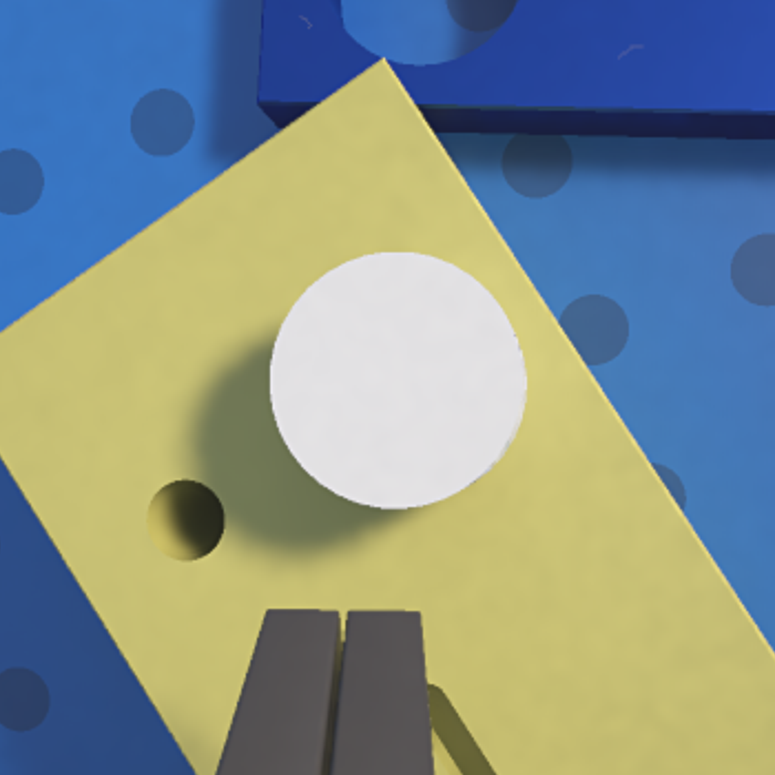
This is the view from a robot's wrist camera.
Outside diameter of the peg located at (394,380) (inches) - 1.2 inches
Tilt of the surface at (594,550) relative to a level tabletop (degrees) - 0 degrees
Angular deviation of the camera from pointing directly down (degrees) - 10 degrees
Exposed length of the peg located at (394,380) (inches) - 0.6 inches
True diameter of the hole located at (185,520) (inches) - 0.4 inches
